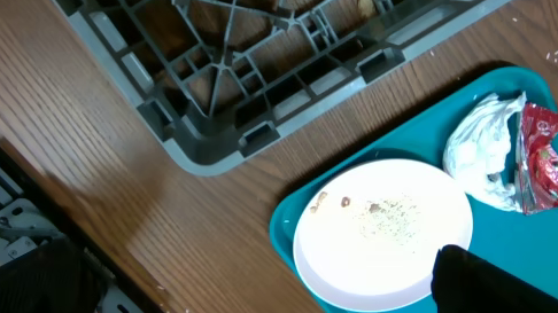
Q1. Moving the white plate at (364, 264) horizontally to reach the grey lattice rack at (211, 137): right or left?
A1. left

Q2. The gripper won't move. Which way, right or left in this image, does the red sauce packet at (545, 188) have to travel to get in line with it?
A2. left

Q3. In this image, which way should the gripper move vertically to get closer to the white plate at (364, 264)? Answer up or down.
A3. down

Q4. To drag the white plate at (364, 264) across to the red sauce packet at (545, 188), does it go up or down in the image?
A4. up

